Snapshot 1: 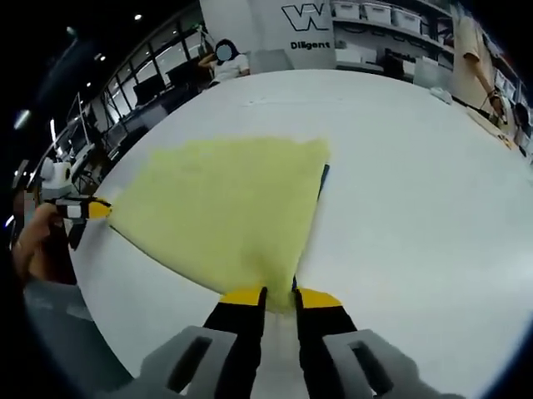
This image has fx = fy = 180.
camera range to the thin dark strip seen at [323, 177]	0.189 m
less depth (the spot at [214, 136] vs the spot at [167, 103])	the spot at [214, 136]
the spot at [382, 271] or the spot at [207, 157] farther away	the spot at [207, 157]
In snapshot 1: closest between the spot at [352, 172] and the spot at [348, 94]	the spot at [352, 172]
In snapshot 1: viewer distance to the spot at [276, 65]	1.463 m
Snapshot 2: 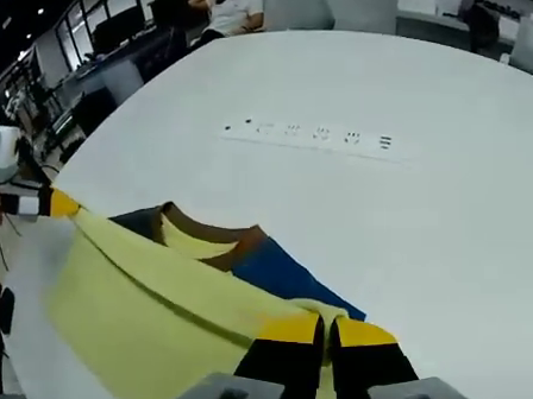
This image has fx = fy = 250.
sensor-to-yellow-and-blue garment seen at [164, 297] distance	0.202 m
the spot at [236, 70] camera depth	0.533 m
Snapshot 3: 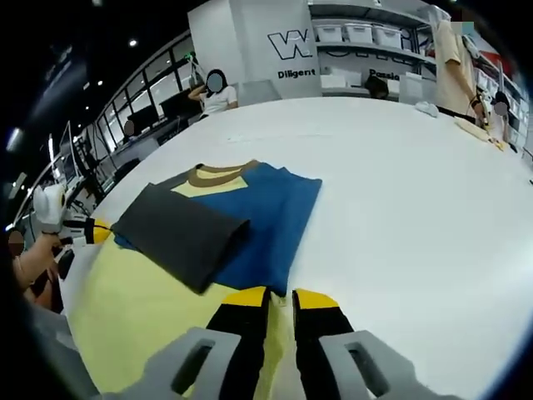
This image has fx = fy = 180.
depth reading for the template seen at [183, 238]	0.181 m
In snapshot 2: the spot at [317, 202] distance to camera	0.246 m
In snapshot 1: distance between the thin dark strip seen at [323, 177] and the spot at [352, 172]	0.038 m
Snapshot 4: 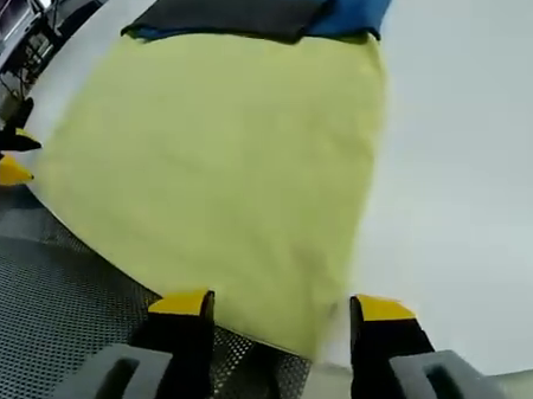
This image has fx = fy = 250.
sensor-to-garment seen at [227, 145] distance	0.164 m
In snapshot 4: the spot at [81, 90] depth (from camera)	0.248 m
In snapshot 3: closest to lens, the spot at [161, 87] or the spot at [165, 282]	the spot at [165, 282]
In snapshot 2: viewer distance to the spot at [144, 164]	0.365 m
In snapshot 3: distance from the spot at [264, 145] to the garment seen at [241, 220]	0.217 m
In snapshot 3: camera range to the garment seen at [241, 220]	0.179 m
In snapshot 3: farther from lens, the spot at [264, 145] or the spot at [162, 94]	the spot at [162, 94]
